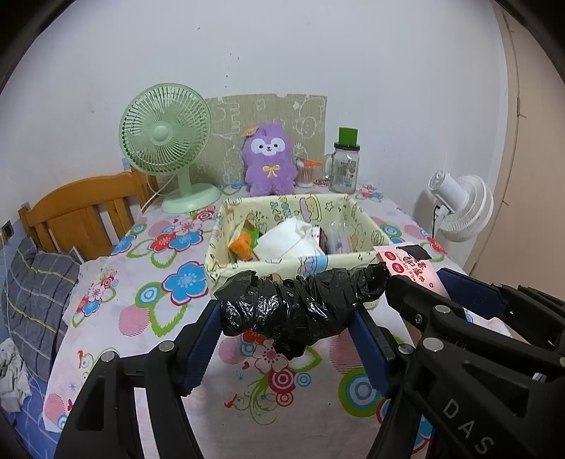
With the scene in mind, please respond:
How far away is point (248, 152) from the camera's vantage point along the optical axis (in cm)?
54.4

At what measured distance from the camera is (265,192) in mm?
552

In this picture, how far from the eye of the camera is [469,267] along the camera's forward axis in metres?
1.016

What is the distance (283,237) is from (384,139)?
63.8 cm

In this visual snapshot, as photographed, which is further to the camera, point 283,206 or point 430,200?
point 430,200

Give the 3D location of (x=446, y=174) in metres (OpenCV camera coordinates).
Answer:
(0.563, -0.252, 0.574)

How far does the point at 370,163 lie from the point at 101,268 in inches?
33.03

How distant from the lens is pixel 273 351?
22.1 cm

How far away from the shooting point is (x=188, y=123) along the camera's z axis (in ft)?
1.198

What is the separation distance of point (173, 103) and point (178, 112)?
24mm

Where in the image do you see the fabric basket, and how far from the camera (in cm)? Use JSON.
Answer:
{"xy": [367, 226], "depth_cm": 26.0}

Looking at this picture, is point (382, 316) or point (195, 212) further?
point (195, 212)

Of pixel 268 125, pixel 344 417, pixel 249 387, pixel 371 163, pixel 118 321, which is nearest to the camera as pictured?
pixel 344 417

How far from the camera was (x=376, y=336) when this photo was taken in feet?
0.263

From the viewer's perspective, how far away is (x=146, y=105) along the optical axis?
308 millimetres

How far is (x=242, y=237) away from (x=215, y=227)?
0.041 meters

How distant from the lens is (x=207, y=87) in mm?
477

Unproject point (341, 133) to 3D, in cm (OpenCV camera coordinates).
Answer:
(15.1, -29.9, 50.7)

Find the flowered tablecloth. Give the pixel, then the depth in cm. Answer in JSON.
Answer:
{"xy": [148, 300], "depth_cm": 27.1}
